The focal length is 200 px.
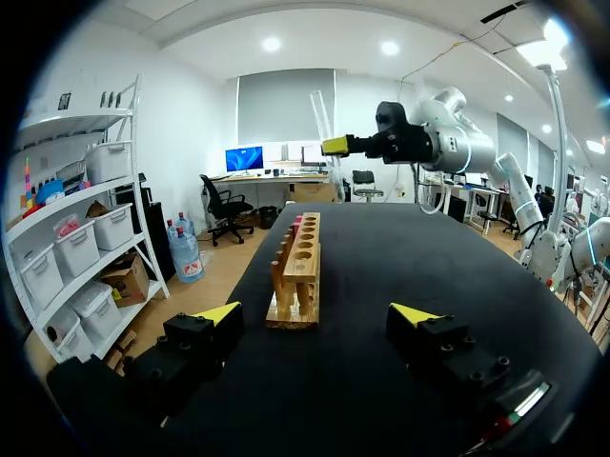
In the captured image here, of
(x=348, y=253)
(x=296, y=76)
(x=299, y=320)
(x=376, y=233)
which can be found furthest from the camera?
(x=296, y=76)

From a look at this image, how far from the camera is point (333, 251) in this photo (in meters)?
0.450

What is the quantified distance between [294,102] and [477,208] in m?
3.120

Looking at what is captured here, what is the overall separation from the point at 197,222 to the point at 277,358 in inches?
111.05

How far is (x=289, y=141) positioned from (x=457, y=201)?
2.507 m

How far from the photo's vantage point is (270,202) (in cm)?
294.6

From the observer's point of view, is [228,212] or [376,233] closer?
[376,233]

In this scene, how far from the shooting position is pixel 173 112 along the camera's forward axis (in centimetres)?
162.0

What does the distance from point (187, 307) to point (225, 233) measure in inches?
58.47

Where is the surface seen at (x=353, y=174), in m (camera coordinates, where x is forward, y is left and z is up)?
(2.422, -0.488, 0.730)

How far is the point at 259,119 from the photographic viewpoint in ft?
8.532

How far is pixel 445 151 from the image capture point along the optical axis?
275mm

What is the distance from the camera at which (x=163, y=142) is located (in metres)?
1.609

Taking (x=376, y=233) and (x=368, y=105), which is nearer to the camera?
(x=376, y=233)

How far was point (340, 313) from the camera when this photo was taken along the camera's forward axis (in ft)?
0.865

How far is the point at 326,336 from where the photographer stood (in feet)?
0.738

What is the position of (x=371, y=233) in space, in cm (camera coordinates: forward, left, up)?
(55.2, -16.1, -0.3)

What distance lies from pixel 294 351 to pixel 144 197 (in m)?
1.925

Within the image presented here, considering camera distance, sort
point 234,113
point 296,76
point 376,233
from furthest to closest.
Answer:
point 234,113
point 296,76
point 376,233

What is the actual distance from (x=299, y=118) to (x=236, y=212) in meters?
1.617

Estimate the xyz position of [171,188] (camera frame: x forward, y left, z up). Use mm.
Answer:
(1897, 1694, 518)

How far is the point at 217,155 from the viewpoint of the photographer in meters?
2.726

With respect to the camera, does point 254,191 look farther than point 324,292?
Yes
